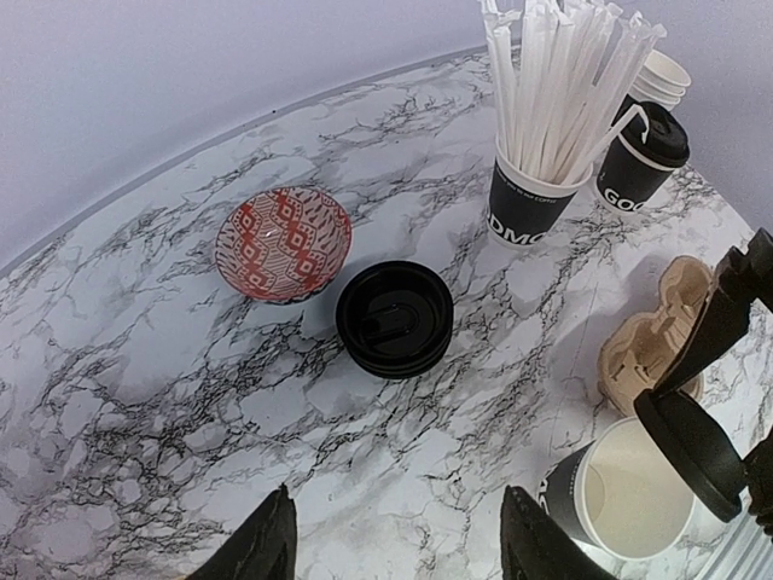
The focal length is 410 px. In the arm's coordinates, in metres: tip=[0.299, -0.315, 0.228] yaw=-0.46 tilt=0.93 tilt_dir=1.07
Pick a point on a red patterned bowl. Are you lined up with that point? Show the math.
Red patterned bowl: at (283, 244)
Going straight down, the gripper lands at: (383, 504)
Error right in the image ≈ -0.097 m
Error up in the image ≈ 0.229 m
Image right, in the arm's axes = (cos(yaw), sin(yaw)) = (cos(-0.46), sin(-0.46)) = (0.896, -0.444)
Image up, in the arm's axes = (-sin(yaw), cos(yaw)) = (0.444, 0.896)
Move = error right × image right + error up × image up = -0.097 × (0.896, -0.444) + 0.229 × (0.444, 0.896) = (0.015, 0.248) m
Target = tip + move = (0.299, -0.315) + (0.015, 0.248) = (0.314, -0.067) m
Distance to move = √(0.015² + 0.248²) = 0.248 m
Lined up (within 0.02 m)? 0.248 ≥ 0.02, so no
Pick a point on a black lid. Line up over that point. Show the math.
Black lid: at (395, 307)
Going straight down, the gripper lands at: (383, 504)
Error right in the image ≈ 0.009 m
Error up in the image ≈ 0.153 m
Image right, in the arm's axes = (cos(yaw), sin(yaw)) = (cos(-0.46), sin(-0.46)) = (0.896, -0.444)
Image up, in the arm's axes = (-sin(yaw), cos(yaw)) = (0.444, 0.896)
Move = error right × image right + error up × image up = 0.009 × (0.896, -0.444) + 0.153 × (0.444, 0.896) = (0.076, 0.133) m
Target = tip + move = (0.299, -0.315) + (0.076, 0.133) = (0.375, -0.182) m
Distance to move = √(0.076² + 0.133²) = 0.153 m
Lined up to begin with (within 0.02 m)? 0.153 ≥ 0.02, so no
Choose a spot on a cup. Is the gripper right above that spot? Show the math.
Cup: at (616, 494)
Going straight down, the gripper lands at: (383, 504)
Error right in the image ≈ 0.183 m
Error up in the image ≈ -0.010 m, after correcting for the viewing angle (in raw pixels, the point is above the landing spot)
Image right, in the arm's axes = (cos(yaw), sin(yaw)) = (cos(-0.46), sin(-0.46)) = (0.896, -0.444)
Image up, in the arm's axes = (-sin(yaw), cos(yaw)) = (0.444, 0.896)
Move = error right × image right + error up × image up = 0.183 × (0.896, -0.444) + (-0.010) × (0.444, 0.896) = (0.160, -0.090) m
Target = tip + move = (0.299, -0.315) + (0.160, -0.090) = (0.459, -0.405) m
Distance to move = √(0.160² + (-0.090)²) = 0.184 m
Lined up (within 0.02 m)? 0.184 ≥ 0.02, so no
